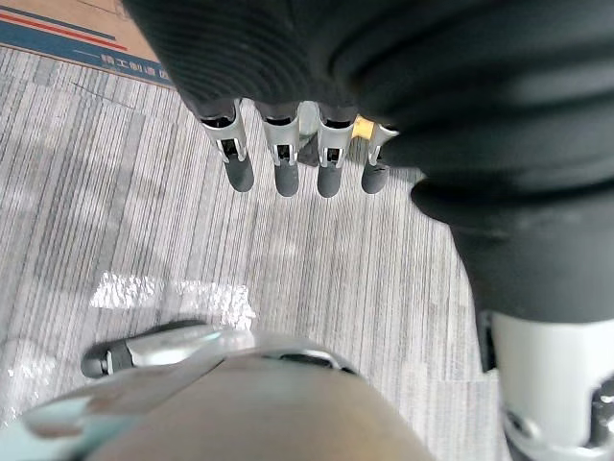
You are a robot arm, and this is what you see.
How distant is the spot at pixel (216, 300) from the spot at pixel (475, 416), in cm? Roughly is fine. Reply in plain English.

A string stretched from the spot at pixel (475, 416) to the spot at pixel (216, 300) would measure 72 cm.

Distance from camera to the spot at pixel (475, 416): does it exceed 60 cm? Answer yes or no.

yes

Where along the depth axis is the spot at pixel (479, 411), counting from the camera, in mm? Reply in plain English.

Measured from the camera, the spot at pixel (479, 411) is 759 mm away.

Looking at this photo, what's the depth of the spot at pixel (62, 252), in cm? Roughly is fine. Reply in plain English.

From the lens, the spot at pixel (62, 252) is about 45 cm away.

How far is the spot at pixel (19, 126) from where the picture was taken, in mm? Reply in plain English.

In this image, the depth of the spot at pixel (19, 126) is roughly 445 mm.

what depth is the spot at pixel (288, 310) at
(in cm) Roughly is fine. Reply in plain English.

The spot at pixel (288, 310) appears at a camera distance of 58 cm.

